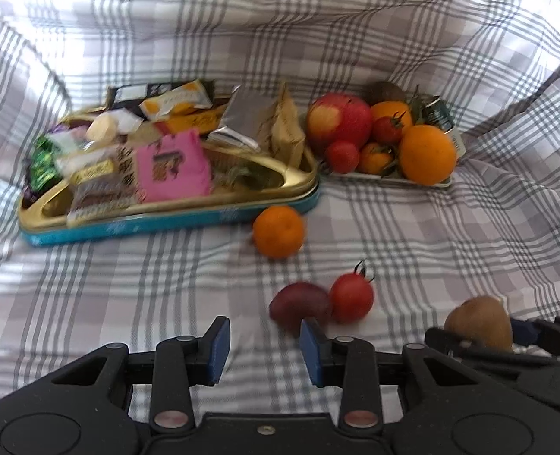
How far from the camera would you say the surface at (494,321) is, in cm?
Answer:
about 16.6cm
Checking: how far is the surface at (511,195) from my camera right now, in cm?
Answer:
about 35.6cm
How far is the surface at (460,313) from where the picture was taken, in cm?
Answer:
about 18.3cm
